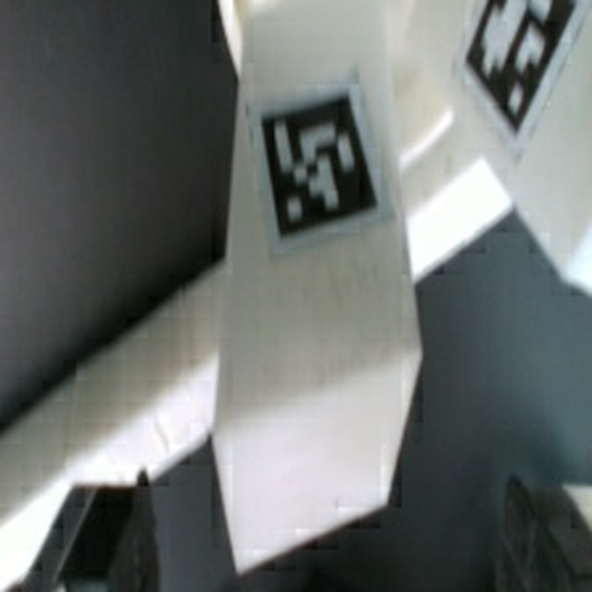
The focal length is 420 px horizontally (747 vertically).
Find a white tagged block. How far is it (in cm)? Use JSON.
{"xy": [321, 347], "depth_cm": 7.1}
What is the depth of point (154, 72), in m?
0.149
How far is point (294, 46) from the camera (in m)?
0.098
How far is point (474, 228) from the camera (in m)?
0.171
